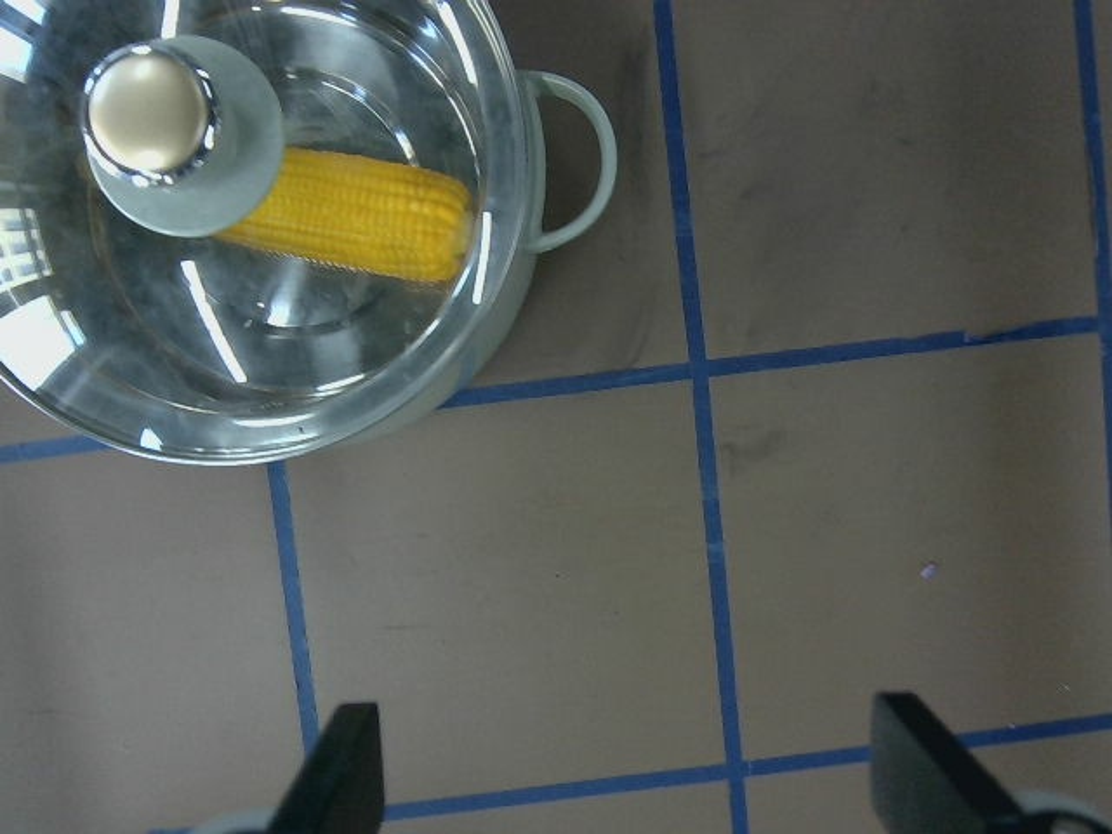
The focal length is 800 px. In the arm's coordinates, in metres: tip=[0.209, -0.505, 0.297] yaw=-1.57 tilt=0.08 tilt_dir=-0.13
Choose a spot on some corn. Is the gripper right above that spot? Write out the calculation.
Corn: pixel (337, 209)
Going straight down, the gripper lands at: (578, 513)
Error right in the image ≈ -0.105 m
Error up in the image ≈ 0.149 m
Image right, in the arm's axes = (cos(yaw), sin(yaw)) = (cos(-1.57), sin(-1.57)) = (0.001, -1.000)
Image up, in the arm's axes = (-sin(yaw), cos(yaw)) = (1.000, 0.001)
Move = error right × image right + error up × image up = -0.105 × (0.001, -1.000) + 0.149 × (1.000, 0.001) = (0.149, 0.105) m
Target = tip + move = (0.209, -0.505) + (0.149, 0.105) = (0.358, -0.400) m
Length of the move = √(0.149² + 0.105²) = 0.182 m
Lined up (within 0.02 m)? 0.182 ≥ 0.02, so no
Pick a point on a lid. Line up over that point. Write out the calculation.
Lid: pixel (179, 343)
Going straight down, the gripper lands at: (578, 513)
Error right in the image ≈ -0.185 m
Error up in the image ≈ 0.093 m
Image right, in the arm's axes = (cos(yaw), sin(yaw)) = (cos(-1.57), sin(-1.57)) = (0.001, -1.000)
Image up, in the arm's axes = (-sin(yaw), cos(yaw)) = (1.000, 0.001)
Move = error right × image right + error up × image up = -0.185 × (0.001, -1.000) + 0.093 × (1.000, 0.001) = (0.093, 0.185) m
Target = tip + move = (0.209, -0.505) + (0.093, 0.185) = (0.302, -0.320) m
Length of the move = √(0.093² + 0.185²) = 0.207 m
Lined up before moving (within 0.02 m)? 0.207 ≥ 0.02, so no
